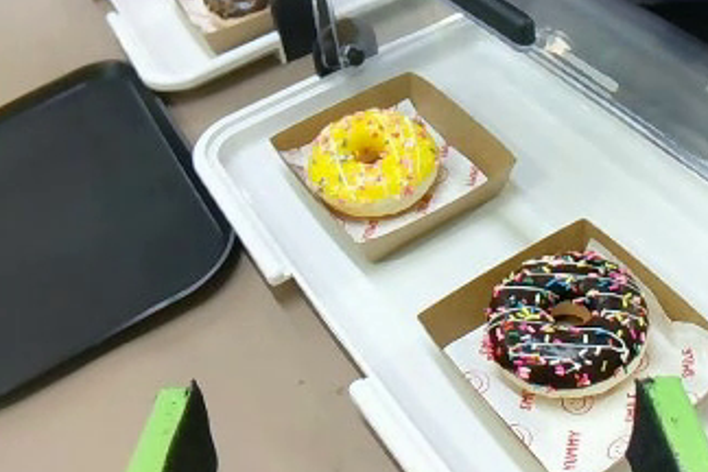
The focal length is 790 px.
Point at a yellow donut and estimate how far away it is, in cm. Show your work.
Position in the image: (374, 160)
Edge pixels: (307, 163), (438, 163)
Span in the image = 438 - 307 = 131 px
Real span ≈ 9.3 cm
Depth = focal length · real span / span in the image = 790 · 9.3 / 131 = 56.1 cm
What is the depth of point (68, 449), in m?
0.424
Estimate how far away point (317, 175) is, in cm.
54.6
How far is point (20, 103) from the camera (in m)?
0.693
